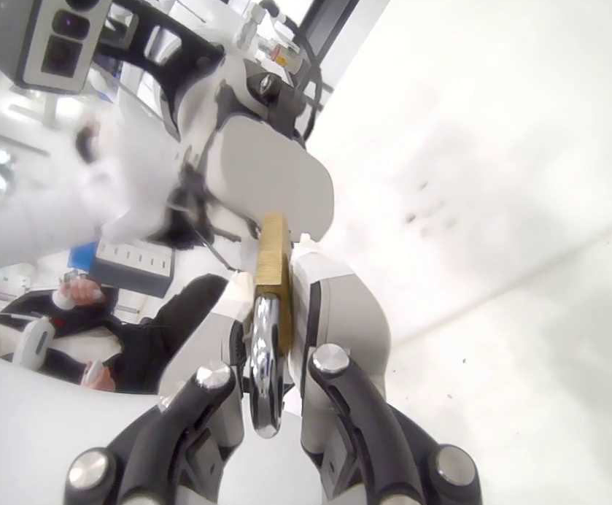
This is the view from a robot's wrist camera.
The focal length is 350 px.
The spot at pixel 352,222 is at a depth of 43.3 cm.
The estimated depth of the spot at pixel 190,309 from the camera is 114.9 cm.
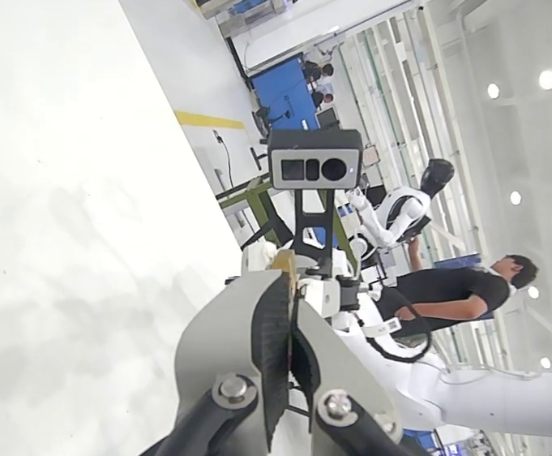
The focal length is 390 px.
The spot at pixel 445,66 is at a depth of 538.1 cm.
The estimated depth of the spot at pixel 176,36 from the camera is 352.6 cm.
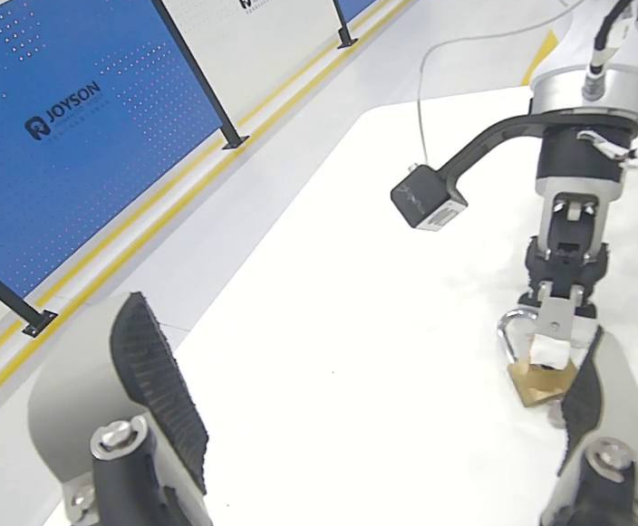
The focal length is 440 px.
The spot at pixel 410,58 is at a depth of 271.6 cm.
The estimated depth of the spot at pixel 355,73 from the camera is 286.9 cm.
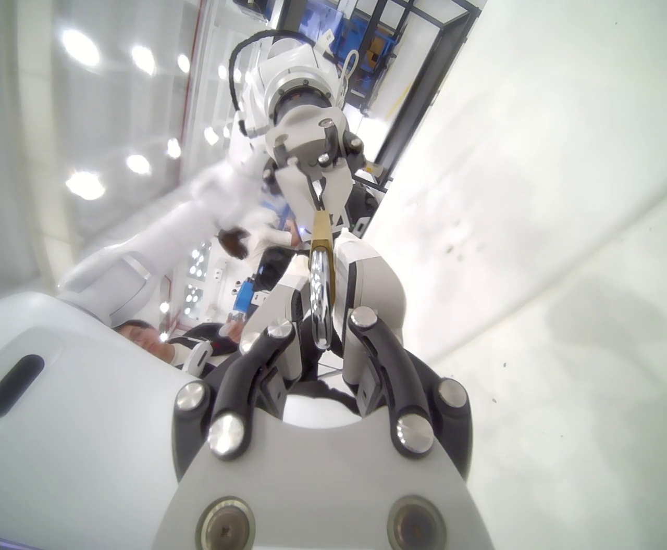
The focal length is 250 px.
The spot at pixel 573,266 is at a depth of 16.9 cm.
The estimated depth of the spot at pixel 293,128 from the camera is 22.0 cm.
